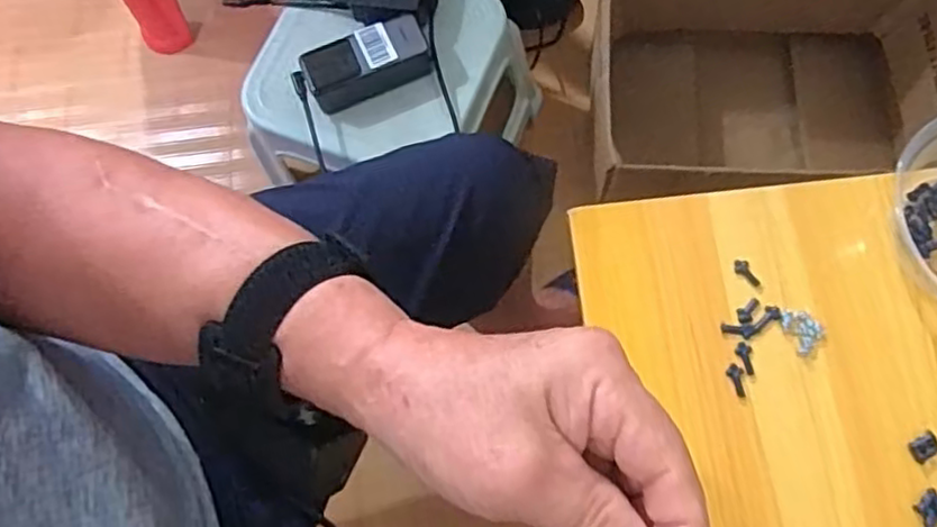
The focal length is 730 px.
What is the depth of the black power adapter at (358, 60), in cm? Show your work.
Endpoints: (308, 87), (427, 36)
Real size ~ 13.8 cm
Size in pixels = sqrt((427 - 308)**2 + (87 - 36)**2) = 129 px
Distance from the camera = focal length * real size / size in pixels = 730 * 13.8 / 129 = 78.1 cm
